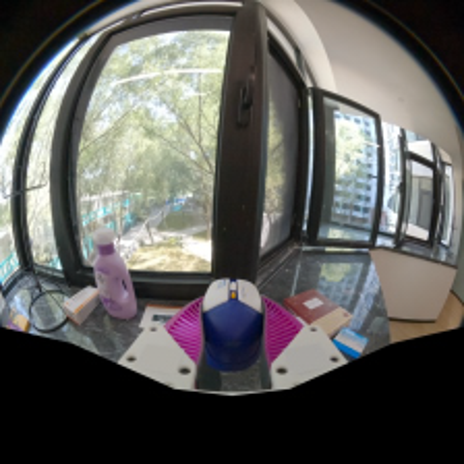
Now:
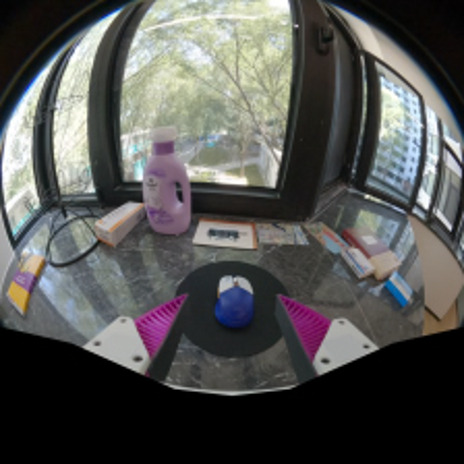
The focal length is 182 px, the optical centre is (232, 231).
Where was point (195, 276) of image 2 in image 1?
hidden
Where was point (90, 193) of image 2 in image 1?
[58, 270]
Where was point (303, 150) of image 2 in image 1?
[228, 236]
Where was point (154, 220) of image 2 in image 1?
[107, 307]
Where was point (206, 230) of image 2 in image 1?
[151, 316]
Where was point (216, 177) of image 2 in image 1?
[157, 266]
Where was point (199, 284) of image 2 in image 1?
hidden
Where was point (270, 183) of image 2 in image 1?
[206, 268]
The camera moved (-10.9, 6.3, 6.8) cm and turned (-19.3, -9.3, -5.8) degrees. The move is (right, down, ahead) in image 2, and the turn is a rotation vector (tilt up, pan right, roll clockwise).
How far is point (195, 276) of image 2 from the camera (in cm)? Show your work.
Match in image 1: hidden, so can't triangulate
Depth ≈ 36.3 cm
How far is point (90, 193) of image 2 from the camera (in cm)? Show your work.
Match in image 1: (58, 270)
Lens distortion: too large to triangulate
Depth ≈ 52.9 cm
